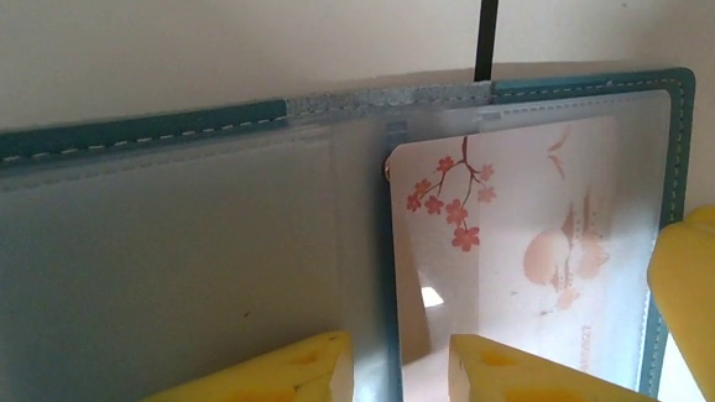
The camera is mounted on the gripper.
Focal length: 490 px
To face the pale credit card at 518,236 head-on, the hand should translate 27 mm to the right and 11 mm up.
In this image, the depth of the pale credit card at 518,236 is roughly 111 mm.
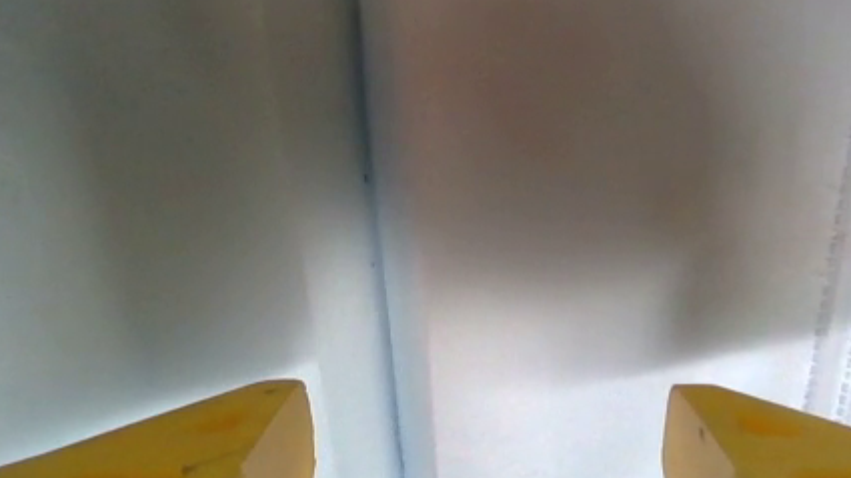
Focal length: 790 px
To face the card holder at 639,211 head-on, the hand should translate 19 mm to the right and 20 mm up.
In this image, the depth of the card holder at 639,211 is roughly 99 mm.
